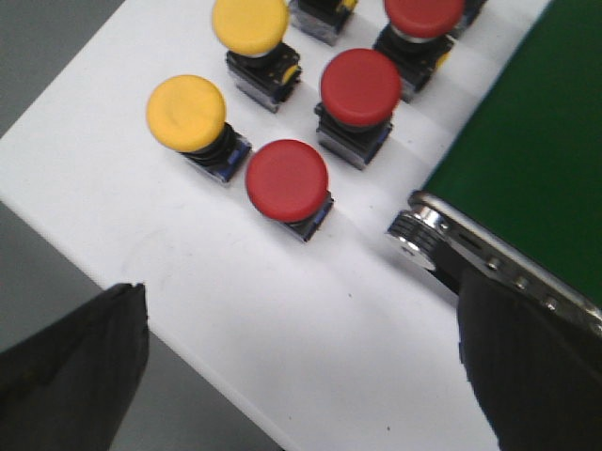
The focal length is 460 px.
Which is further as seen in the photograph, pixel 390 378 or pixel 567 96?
pixel 390 378

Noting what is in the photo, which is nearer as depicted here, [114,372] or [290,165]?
[114,372]

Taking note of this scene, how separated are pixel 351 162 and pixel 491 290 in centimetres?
19.0

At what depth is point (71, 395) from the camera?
0.234 feet

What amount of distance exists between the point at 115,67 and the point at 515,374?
30.1 centimetres

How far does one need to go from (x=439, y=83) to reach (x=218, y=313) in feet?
0.644

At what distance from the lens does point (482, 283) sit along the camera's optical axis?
0.099 m

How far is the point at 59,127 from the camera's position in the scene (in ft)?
0.982

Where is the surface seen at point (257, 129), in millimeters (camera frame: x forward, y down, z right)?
(293, -48, -28)

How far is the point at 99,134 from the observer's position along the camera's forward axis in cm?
29.7

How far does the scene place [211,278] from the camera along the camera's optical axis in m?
0.274

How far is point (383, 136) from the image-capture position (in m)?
0.265

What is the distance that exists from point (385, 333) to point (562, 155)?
0.130m

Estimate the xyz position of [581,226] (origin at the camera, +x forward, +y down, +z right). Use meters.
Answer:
(0.201, 0.010, 0.121)

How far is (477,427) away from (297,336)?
0.107 metres

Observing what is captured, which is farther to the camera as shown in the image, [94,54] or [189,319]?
[94,54]

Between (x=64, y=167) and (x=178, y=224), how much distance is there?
0.083 meters

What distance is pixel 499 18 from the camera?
0.981 feet

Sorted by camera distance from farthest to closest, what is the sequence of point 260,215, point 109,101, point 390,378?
point 109,101
point 260,215
point 390,378

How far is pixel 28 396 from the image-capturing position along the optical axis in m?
0.061

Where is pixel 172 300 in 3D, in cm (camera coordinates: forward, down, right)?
(27.3, 5.6, -7.6)

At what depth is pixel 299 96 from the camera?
296mm

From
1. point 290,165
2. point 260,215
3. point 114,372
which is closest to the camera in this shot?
point 114,372
